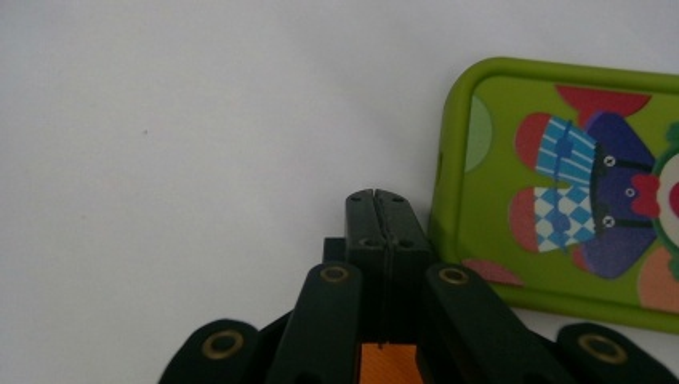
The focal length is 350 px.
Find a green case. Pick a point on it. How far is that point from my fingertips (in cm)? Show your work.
Where the fingertips would meet: at (367, 212), depth ~ 11.2 cm
Green case: at (554, 205), depth ~ 10.0 cm
Ahead = object depth - fingertip depth = 10.0 - 11.2 = -1.2 cm
Right of the fingertips ~ 5.3 cm
Down from the fingertips ~ -0.3 cm
Total distance = sqrt(ahead**2 + right**2 + down**2) = sqrt((-1.2)**2 + 5.3**2 + (-0.3)**2) = 5.4 cm
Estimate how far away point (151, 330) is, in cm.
11.4
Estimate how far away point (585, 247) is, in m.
0.097
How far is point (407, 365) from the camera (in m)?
0.086
